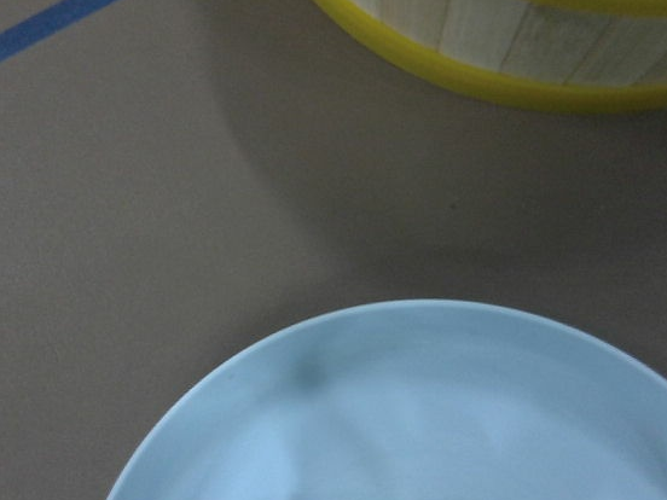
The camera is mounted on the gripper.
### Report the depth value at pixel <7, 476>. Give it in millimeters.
170 millimeters

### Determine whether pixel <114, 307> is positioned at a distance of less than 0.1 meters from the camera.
no

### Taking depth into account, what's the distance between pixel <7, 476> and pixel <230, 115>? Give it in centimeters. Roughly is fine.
13 centimeters

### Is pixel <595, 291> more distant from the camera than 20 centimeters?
no

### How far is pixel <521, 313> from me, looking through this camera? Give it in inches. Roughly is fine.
6 inches

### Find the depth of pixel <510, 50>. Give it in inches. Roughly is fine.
6 inches

